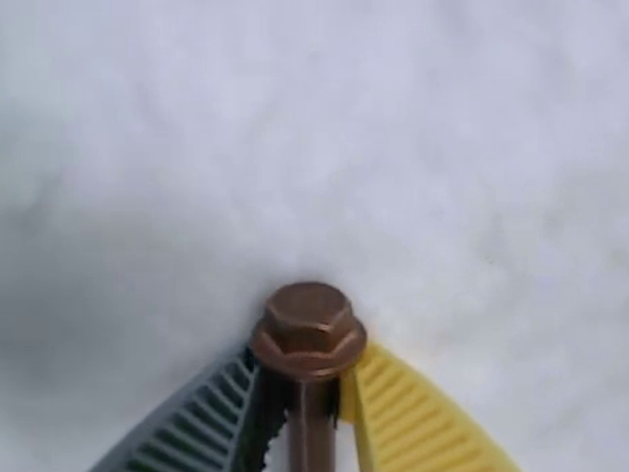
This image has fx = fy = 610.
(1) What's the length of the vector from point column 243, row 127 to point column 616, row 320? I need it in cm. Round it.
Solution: About 8 cm, straight-line.
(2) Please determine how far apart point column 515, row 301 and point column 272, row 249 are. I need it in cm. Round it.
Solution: About 5 cm, straight-line.
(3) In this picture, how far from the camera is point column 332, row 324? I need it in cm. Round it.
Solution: It's about 10 cm away.
